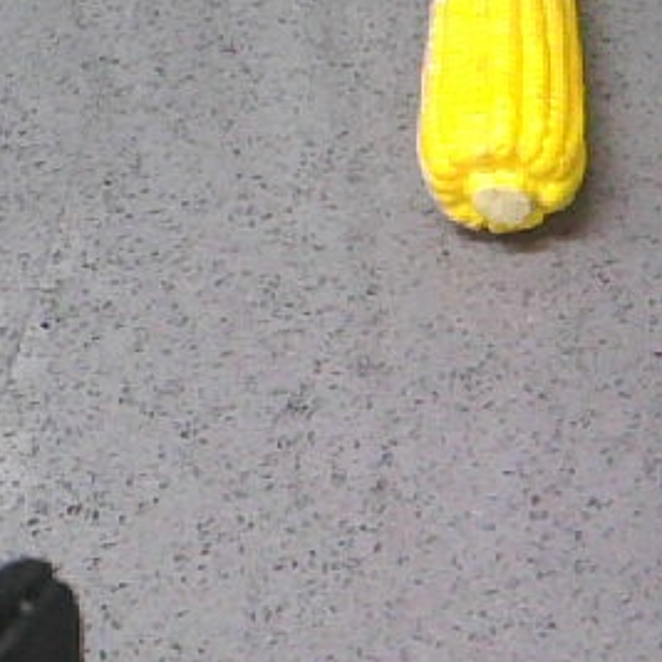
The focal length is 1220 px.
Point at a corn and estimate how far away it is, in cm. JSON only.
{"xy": [502, 152], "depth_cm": 34.9}
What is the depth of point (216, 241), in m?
0.382
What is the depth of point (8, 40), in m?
0.450
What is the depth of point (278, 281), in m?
0.370
